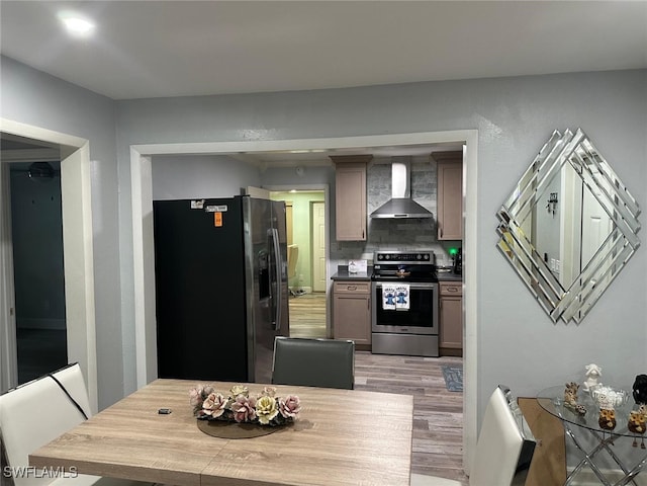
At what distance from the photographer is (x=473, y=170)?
262 centimetres

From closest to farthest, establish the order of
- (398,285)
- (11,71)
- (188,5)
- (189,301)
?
(188,5)
(11,71)
(189,301)
(398,285)

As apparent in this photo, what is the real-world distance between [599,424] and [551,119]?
168 centimetres

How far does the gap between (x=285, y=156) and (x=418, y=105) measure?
3.28 metres

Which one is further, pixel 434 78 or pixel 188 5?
pixel 434 78

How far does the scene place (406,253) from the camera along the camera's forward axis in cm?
565

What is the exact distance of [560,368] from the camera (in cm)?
259

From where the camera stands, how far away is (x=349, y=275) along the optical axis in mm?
5480

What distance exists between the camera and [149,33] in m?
1.95

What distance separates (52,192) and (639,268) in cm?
670

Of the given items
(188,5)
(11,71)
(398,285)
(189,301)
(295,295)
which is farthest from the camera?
(295,295)

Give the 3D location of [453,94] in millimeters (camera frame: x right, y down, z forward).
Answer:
(809, -922, 2652)

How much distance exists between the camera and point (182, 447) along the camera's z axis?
1561 mm

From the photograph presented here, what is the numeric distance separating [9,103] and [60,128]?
0.36 meters

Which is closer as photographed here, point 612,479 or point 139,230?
point 612,479

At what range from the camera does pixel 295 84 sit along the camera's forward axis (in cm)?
271

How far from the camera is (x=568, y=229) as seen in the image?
2607 millimetres

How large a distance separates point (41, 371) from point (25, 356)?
707mm

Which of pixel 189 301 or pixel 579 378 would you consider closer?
pixel 579 378

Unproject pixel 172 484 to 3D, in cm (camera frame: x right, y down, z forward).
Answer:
(-51, 82, 144)

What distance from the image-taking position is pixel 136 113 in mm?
3025

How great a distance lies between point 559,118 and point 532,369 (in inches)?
59.9

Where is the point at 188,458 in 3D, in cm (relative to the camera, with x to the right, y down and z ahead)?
(-47, 75, 149)
